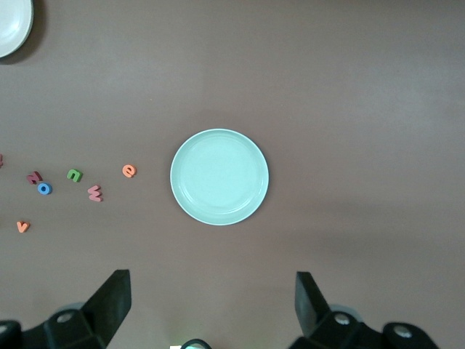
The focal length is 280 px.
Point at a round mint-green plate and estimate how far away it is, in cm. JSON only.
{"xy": [219, 177], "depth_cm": 58.8}
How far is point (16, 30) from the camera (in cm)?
54.0
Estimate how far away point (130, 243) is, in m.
0.628
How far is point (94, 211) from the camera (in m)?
0.617
